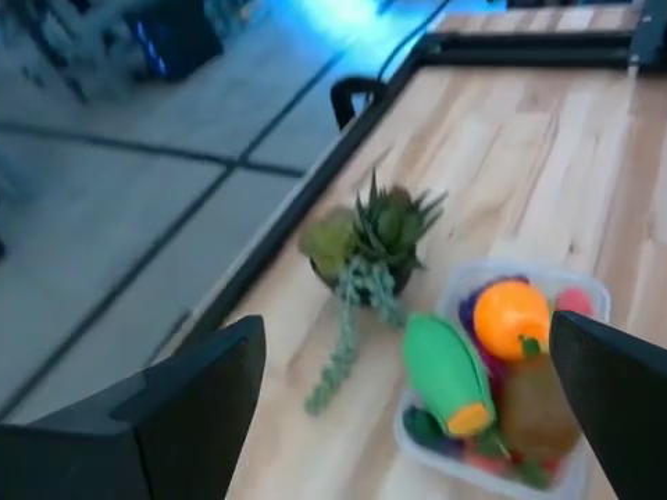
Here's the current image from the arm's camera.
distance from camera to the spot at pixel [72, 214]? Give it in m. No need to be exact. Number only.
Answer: 2.5
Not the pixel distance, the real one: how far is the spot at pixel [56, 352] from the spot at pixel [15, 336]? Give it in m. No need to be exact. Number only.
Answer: 0.3
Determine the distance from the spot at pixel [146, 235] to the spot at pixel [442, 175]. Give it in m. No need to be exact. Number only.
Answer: 1.9
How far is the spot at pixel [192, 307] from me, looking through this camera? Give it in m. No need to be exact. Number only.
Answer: 1.7
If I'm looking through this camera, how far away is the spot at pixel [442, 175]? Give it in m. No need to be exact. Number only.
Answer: 0.5
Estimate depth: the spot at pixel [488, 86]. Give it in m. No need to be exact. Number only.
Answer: 0.6
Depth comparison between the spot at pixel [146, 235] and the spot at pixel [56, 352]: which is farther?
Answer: spot at pixel [146, 235]
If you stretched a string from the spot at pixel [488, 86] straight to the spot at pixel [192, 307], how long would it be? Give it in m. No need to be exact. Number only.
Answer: 1.4
